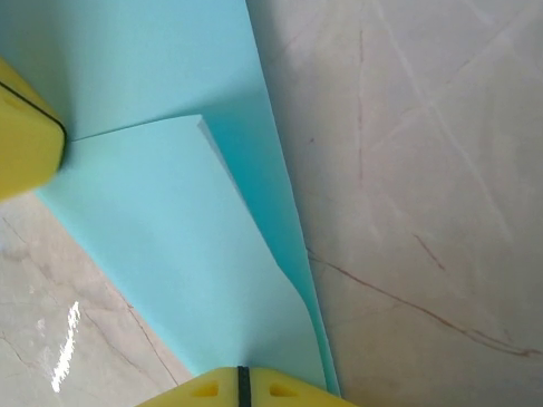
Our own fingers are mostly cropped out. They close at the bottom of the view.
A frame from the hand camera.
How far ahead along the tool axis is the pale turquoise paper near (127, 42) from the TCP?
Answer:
about 3.2cm
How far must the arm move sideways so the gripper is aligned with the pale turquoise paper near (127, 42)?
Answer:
left: 2.5cm
